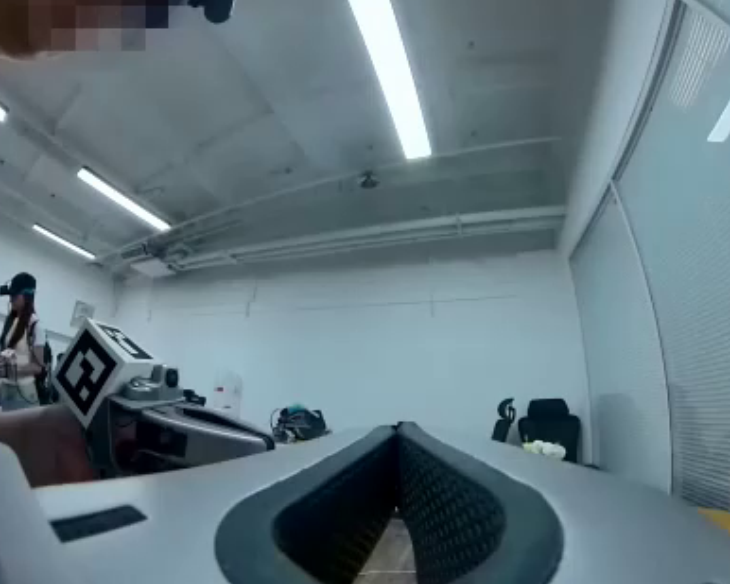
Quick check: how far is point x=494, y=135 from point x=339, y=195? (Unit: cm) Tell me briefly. Straight-line distance, point x=494, y=135 to point x=339, y=195: 187.9 cm.
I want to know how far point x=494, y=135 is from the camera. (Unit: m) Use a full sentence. Looking through the camera, point x=494, y=135 is about 2.483 m away.
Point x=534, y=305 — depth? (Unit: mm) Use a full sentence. Point x=534, y=305 lies at roughly 2458 mm from the camera.
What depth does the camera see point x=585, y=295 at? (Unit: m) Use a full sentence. In camera coordinates, point x=585, y=295 has a depth of 1.911 m.
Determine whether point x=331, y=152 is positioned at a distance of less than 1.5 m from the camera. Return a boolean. false
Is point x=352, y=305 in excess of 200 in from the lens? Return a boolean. false
